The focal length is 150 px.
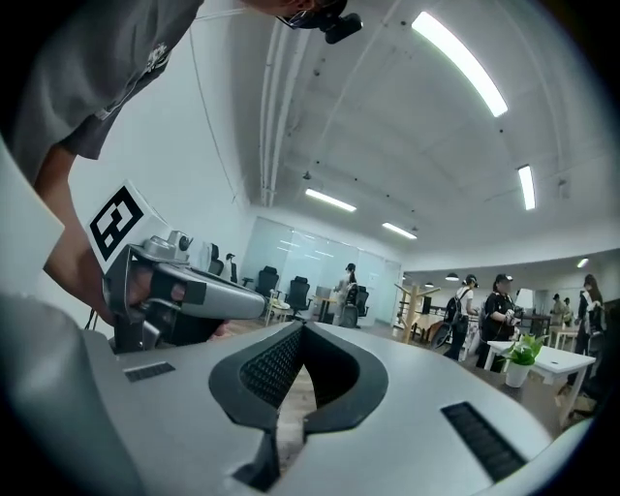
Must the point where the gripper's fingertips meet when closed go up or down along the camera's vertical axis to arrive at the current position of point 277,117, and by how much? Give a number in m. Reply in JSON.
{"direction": "up", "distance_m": 1.666}

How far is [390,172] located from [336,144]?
4.497 feet

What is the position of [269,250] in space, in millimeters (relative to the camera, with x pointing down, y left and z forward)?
(51, 998, 3812)

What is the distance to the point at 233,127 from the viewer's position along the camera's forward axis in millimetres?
1396

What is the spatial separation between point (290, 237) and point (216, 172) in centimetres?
264.7

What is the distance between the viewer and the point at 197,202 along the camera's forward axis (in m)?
1.329

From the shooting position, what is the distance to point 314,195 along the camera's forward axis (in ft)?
10.140

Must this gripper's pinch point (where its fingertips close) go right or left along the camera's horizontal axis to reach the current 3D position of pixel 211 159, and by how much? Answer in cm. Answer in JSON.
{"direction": "left", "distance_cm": 104.1}

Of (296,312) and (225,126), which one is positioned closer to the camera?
(225,126)

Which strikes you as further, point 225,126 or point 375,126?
point 375,126

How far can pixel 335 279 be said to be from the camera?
4127mm

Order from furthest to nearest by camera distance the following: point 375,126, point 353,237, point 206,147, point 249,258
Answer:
point 353,237 → point 249,258 → point 375,126 → point 206,147

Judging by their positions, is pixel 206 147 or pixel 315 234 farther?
pixel 315 234

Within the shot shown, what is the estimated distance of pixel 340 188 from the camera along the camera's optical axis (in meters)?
3.698

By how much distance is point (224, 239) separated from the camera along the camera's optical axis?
2.540 meters

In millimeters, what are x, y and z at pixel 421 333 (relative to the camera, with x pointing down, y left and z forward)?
(2198, -2950, 2885)

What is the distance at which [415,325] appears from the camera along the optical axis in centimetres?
311.1

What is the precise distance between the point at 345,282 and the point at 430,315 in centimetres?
244.5

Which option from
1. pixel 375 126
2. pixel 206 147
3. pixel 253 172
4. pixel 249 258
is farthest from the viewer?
pixel 249 258

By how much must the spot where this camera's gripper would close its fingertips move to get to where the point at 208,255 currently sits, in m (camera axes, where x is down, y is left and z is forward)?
(0.020, 1.056, 1.300)

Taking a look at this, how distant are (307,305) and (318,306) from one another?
1.337ft

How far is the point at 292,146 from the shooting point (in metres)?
2.907

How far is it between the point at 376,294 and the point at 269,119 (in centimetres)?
502.2

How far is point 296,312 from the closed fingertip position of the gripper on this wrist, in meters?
3.443

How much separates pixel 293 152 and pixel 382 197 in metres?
2.614

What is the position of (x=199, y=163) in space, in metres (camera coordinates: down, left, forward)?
(-0.824, 1.045, 1.104)

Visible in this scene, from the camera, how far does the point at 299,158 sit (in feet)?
10.606
